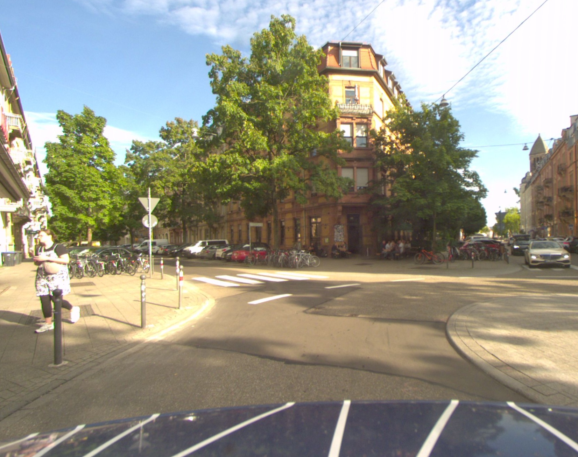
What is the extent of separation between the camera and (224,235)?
47161 millimetres

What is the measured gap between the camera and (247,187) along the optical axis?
23571mm

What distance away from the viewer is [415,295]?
851 centimetres

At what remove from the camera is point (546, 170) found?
56351mm

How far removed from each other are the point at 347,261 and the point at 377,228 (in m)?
6.44

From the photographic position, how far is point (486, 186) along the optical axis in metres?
17.3

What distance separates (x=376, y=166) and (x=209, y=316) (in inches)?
708

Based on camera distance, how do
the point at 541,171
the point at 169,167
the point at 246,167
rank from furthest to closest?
the point at 541,171 → the point at 169,167 → the point at 246,167

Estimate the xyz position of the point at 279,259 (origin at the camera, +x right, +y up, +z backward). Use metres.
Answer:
(-0.42, -1.98, -20.59)

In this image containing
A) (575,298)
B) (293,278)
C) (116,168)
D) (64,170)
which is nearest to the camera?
(575,298)

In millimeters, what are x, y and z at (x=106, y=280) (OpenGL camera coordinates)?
(-7949, -2386, -16139)

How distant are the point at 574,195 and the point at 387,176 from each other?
31.2 meters

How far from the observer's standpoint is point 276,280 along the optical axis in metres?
13.8

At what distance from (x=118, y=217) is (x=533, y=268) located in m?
30.4

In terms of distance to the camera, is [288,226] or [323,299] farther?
[288,226]

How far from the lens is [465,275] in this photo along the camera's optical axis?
41.4 ft

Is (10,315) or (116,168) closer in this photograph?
(10,315)

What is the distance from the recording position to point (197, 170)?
25.6 m

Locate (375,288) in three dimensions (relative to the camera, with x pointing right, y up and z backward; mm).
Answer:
(2925, -1984, -10164)

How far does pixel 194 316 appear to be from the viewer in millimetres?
7569

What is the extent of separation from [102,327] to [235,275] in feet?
31.8

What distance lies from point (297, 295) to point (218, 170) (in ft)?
43.6

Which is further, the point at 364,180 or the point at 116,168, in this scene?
the point at 116,168
